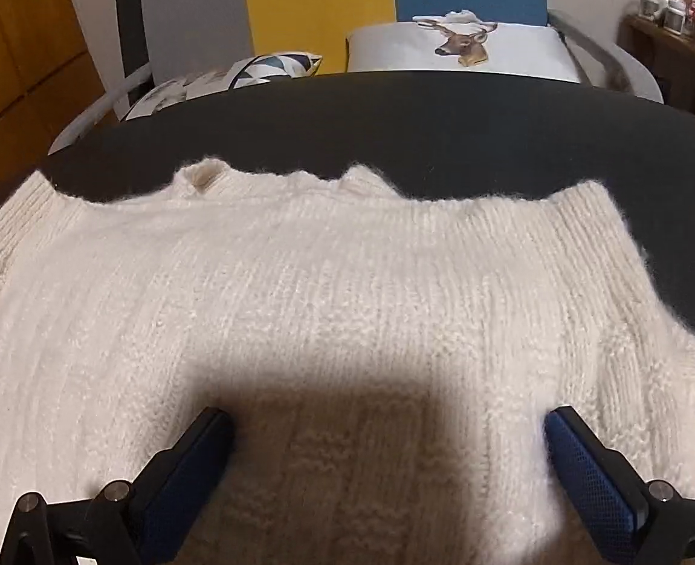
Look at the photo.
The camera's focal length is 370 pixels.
between the surface at [462, 346] and the surface at [414, 75] which is further from camera
Answer in a sentence.
The surface at [414, 75] lies farther out.
nearer the camera? the surface at [160, 498] or the surface at [449, 123]
Answer in a sentence.
The surface at [160, 498] is the nearer one.
Where in the image can you see the sweater?
[332, 296]
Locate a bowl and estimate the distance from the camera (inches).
I'd need a view that shows the bowl, and this one doesn't.
